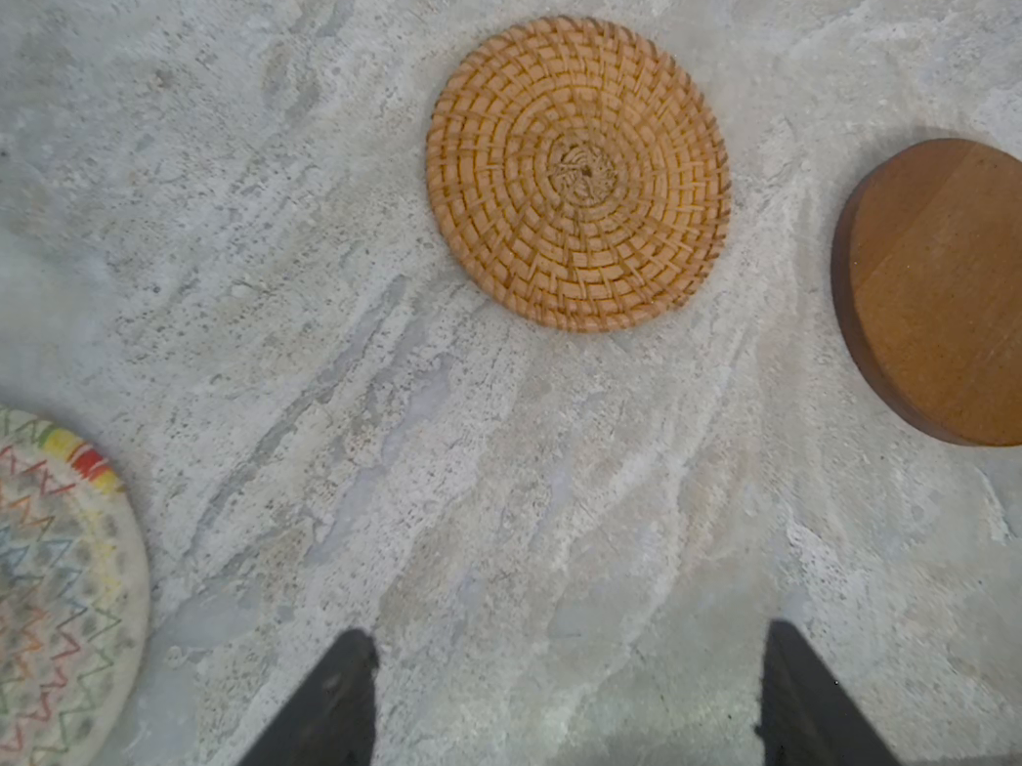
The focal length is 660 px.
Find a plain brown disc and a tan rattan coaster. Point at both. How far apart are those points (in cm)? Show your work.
Plain brown disc: pixel (966, 303), depth ≈ 24.0 cm
Tan rattan coaster: pixel (575, 144), depth ≈ 22.7 cm
Gap in the image plane ≈ 15.2 cm
Depth gap = 24.0 - 22.7 = 1.3 cm
Total distance = √(gap in the image plane² + depth gap²) = √(15.2² + 1.3²) = 15.3 cm
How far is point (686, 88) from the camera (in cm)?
24.0
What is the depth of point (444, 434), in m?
0.202
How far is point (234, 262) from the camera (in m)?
0.199
